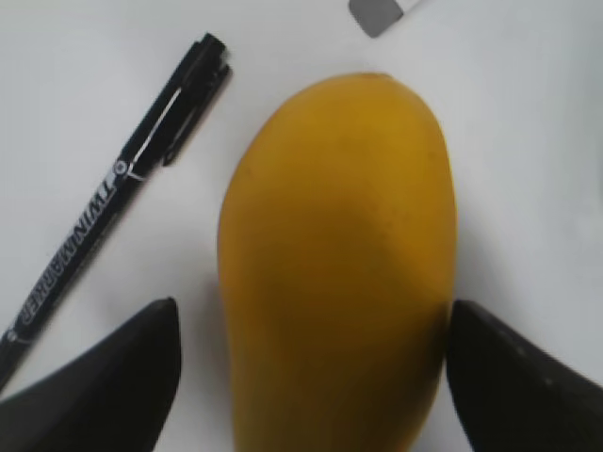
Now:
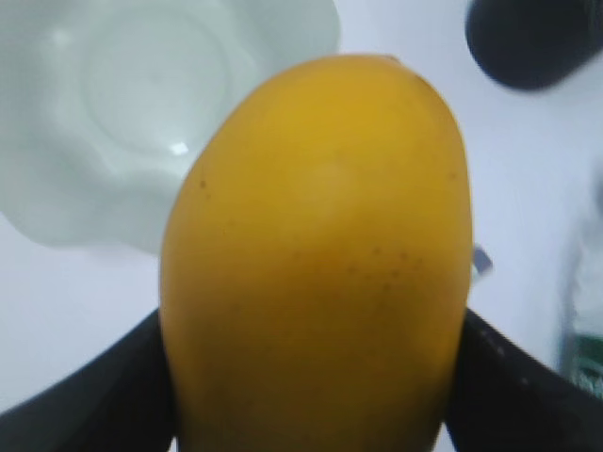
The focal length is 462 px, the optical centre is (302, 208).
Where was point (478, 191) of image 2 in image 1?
out of view
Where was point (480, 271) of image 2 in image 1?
out of view
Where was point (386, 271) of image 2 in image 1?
moved
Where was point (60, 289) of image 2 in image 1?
out of view
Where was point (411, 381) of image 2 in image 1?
moved
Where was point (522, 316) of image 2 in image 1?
[587, 45]
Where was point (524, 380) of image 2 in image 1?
on the gripper
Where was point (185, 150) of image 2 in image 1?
out of view
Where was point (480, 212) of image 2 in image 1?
out of view
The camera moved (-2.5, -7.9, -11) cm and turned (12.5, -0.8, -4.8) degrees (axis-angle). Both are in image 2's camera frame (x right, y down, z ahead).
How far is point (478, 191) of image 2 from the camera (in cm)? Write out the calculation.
Match in image 1: out of view, so can't triangulate
Depth by eye ≈ 29.2 cm
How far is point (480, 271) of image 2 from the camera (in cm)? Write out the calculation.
Match in image 1: out of view, so can't triangulate
Depth by eye ≈ 28.7 cm
